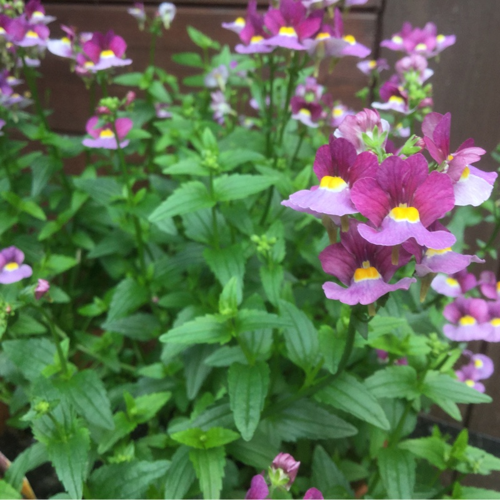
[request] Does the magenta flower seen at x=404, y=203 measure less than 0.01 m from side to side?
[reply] no
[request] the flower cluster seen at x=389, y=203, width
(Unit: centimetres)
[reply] 4.8 cm
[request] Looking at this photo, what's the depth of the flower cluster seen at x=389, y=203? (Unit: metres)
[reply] 0.140 m
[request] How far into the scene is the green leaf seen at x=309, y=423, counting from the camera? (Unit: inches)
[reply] 7.5 in
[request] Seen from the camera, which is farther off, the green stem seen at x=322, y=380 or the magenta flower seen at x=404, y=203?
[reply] the green stem
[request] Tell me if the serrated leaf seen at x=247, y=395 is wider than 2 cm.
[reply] no
